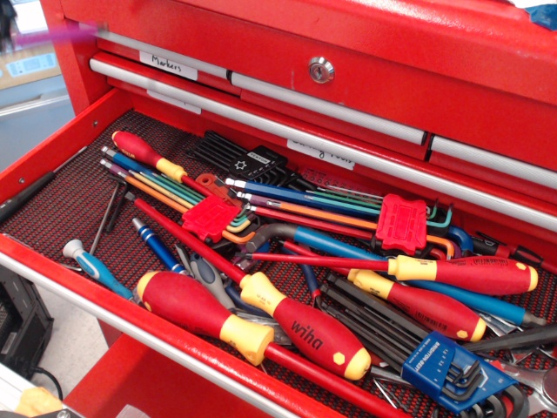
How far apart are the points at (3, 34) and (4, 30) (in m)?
0.003
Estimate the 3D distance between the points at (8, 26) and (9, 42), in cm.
1.0
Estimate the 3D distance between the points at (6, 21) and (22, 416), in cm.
22.5
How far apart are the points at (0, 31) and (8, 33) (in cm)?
0.4
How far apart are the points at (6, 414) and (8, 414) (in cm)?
0.1
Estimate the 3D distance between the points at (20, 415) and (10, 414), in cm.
0.5
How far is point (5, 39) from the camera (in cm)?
32.4
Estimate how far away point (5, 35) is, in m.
0.32
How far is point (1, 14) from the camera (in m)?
0.31
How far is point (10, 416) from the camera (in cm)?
26.2
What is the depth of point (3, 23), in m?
0.32
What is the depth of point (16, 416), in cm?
26.2
